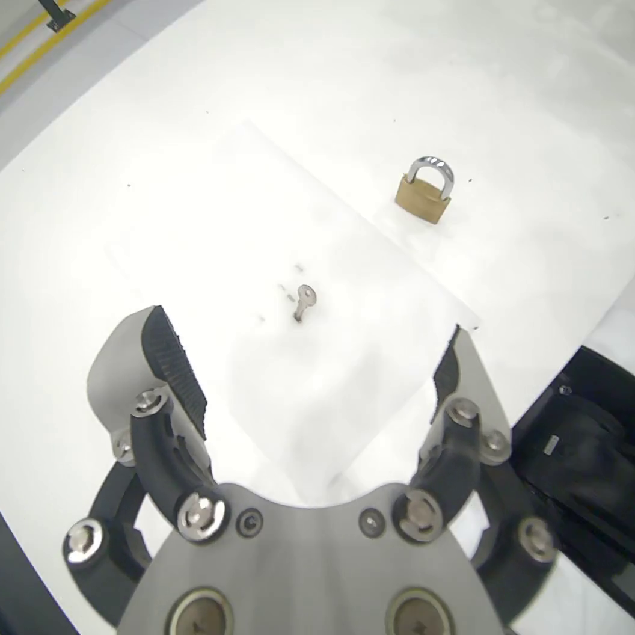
1. Is the small silver key @ (308, 296) down or up from the brass padlock @ (417, 197) as it appears in the image?
down
2. To get to the brass padlock @ (417, 197) in this view, which way must the small silver key @ (308, 296) slide, left or right?
right
3. In terms of width, is the brass padlock @ (417, 197) larger than 70 millimeters? Reply YES or NO.
NO
